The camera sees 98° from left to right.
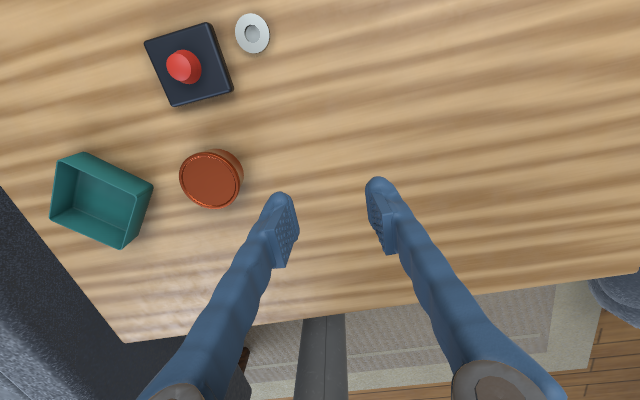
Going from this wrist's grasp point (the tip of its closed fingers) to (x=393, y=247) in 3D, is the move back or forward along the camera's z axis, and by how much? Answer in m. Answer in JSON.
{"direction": "back", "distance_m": 0.034}

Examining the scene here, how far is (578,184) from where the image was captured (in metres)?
0.507

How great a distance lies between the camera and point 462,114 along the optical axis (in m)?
0.464

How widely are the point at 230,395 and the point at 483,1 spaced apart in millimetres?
1720

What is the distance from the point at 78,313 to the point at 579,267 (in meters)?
1.227

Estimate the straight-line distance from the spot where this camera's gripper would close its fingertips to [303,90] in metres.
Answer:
0.340

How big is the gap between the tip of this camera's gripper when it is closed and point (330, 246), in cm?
42.5

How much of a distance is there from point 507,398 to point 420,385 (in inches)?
89.83

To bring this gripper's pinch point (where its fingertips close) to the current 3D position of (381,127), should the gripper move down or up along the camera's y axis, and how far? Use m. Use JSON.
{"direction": "up", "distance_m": 0.130}

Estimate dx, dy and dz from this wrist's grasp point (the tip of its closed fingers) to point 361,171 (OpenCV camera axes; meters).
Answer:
(0.069, -0.058, 0.339)

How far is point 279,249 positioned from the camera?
0.146 metres

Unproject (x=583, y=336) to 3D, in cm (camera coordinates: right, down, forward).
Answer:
(149.7, 77.5, 159.1)

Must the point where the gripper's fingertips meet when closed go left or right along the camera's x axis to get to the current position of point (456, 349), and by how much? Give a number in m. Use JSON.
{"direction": "right", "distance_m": 0.031}

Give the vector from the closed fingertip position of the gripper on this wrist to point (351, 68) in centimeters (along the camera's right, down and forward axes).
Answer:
(4.3, -21.3, 26.6)

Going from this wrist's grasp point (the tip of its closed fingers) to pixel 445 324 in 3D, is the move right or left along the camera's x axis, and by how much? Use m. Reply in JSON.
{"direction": "right", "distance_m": 0.031}

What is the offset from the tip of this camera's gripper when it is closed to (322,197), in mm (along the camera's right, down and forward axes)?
(-2, -10, 366)

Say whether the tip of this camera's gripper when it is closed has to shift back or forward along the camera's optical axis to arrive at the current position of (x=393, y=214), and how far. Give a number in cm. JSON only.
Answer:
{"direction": "back", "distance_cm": 4.2}

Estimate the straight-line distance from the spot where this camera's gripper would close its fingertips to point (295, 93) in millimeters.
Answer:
342

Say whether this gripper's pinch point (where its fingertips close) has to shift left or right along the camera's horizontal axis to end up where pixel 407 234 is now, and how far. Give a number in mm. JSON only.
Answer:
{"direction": "right", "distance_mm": 30}

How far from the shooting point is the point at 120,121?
497 millimetres
